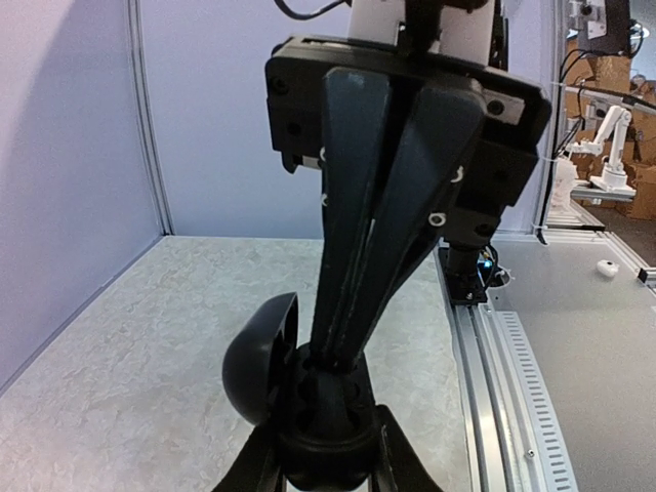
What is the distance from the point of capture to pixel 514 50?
62.3 cm

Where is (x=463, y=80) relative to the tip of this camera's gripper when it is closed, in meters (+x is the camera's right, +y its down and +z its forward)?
(0.042, -0.102, 0.001)

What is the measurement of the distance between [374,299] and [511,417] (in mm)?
412

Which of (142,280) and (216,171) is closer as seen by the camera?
(142,280)

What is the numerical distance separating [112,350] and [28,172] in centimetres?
37.1

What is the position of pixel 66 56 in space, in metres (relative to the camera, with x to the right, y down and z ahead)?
(-0.546, -0.389, 0.524)

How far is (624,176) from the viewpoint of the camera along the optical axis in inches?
38.73

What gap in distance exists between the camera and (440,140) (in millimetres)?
83

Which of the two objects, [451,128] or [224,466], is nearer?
[451,128]

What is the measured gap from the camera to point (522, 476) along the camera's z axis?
0.923 feet

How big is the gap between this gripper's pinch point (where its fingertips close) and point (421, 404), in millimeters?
364

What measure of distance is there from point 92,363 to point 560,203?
127.0 cm

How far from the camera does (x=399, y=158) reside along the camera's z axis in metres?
0.084

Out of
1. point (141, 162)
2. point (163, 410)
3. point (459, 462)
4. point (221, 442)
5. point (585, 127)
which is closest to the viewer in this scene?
point (459, 462)

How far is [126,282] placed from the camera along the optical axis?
2.269 ft

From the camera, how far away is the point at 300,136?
12.9cm

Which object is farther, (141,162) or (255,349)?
(141,162)

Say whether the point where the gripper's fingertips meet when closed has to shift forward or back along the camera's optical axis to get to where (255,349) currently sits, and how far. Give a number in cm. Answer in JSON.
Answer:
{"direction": "back", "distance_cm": 1.8}

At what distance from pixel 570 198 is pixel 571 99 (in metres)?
0.482

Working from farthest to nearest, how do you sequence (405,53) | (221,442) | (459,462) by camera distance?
(221,442)
(459,462)
(405,53)

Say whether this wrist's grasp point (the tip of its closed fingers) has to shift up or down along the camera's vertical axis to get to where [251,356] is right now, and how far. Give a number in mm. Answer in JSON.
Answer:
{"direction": "up", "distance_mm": 27}

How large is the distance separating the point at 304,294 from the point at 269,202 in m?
0.340

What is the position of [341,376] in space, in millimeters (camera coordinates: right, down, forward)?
(4, 33, 81)

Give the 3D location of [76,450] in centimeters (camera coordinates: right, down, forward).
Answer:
(-32.5, 27.4, 31.8)

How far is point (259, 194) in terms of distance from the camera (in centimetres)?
87.9

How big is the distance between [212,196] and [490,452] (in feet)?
2.785

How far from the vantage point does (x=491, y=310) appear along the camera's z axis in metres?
0.550
